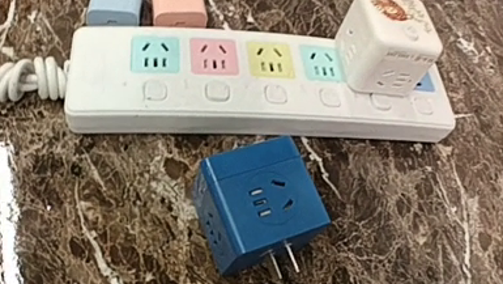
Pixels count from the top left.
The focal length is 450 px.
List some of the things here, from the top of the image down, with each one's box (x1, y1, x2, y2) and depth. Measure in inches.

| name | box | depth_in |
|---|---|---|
| white power strip | [64, 26, 455, 143] | 11.6 |
| pink block | [191, 38, 239, 76] | 12.2 |

